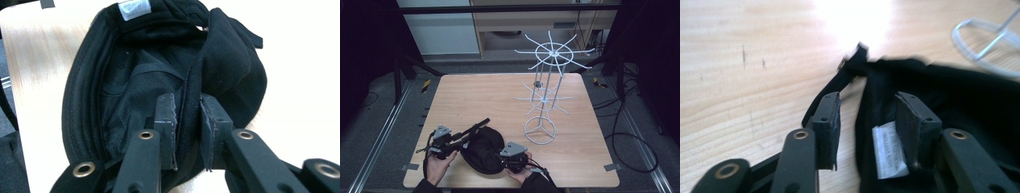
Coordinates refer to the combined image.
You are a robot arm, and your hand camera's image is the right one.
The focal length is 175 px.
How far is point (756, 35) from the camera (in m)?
0.23
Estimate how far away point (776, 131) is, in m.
0.16
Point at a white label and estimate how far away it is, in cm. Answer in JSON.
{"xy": [888, 150], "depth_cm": 9.4}
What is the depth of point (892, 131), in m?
0.10
